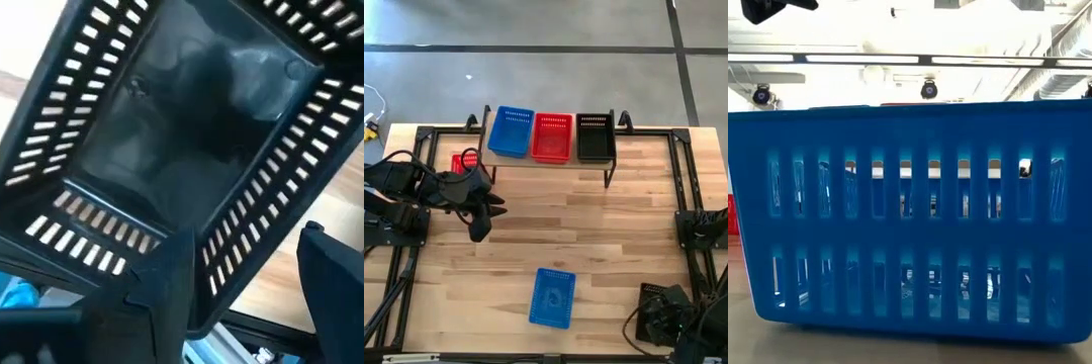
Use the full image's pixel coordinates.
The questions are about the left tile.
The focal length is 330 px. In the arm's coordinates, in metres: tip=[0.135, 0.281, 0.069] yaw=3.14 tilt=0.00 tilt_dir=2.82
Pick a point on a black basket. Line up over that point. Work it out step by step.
Black basket: at (190, 141)
Spot straight below the gripper: (235, 165)
Error right in the image ≈ -0.025 m
Error up in the image ≈ 0.013 m
Image right, in the arm's axes = (cos(yaw), sin(yaw)) = (cos(3.14), sin(3.14)) = (-1.000, 0.002)
Image up, in the arm's axes = (-sin(yaw), cos(yaw)) = (-0.002, -1.000)
Move = error right × image right + error up × image up = -0.025 × (-1.000, 0.002) + 0.013 × (-0.002, -1.000) = (0.025, -0.013) m
New position = tip + move = (0.135, 0.281) + (0.025, -0.013) = (0.160, 0.268) m
Length of the move = √(0.025² + (-0.013)²) = 0.028 m
Lined up already (within 0.02 m)? 0.028 ≥ 0.02, so no
